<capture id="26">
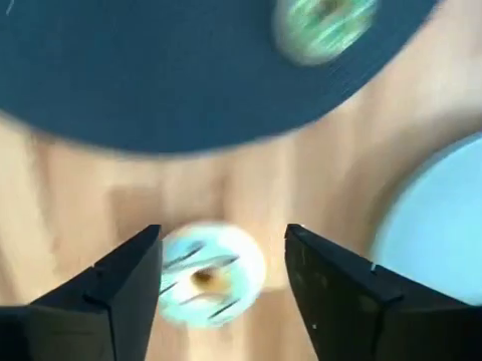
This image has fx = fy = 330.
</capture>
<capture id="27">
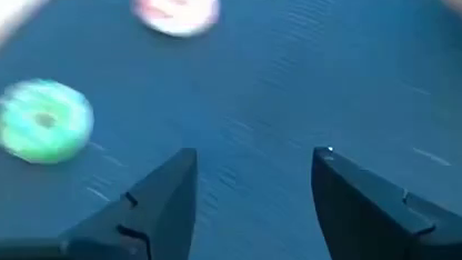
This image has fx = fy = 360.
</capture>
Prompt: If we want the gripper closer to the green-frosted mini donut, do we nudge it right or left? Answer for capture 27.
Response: left

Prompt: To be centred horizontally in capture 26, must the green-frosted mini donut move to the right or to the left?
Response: left

